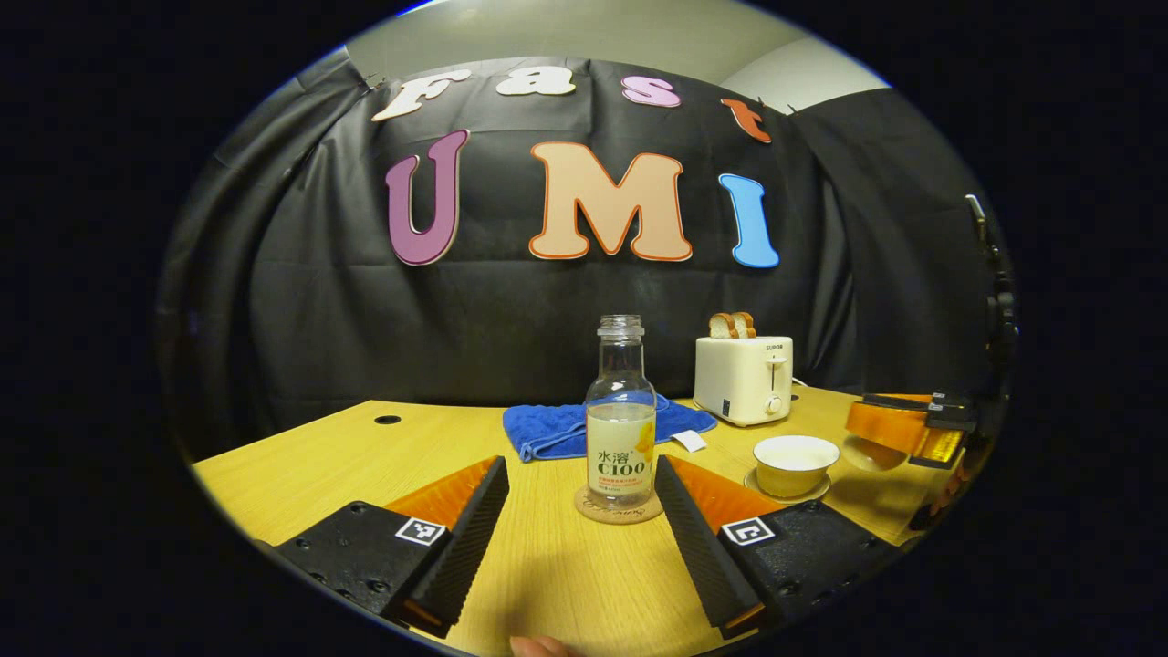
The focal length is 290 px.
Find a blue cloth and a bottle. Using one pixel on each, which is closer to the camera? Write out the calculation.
Blue cloth: at (545, 427), depth ≈ 39.5 cm
Bottle: at (622, 398), depth ≈ 20.2 cm
Comparison: 20.2 < 39.5
Closer: bottle
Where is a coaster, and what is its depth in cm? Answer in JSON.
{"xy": [626, 516], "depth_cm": 19.3}
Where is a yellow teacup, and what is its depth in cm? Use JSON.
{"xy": [792, 457], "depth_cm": 18.7}
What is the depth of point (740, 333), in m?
0.460
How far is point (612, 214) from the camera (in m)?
0.524
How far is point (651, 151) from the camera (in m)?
0.535
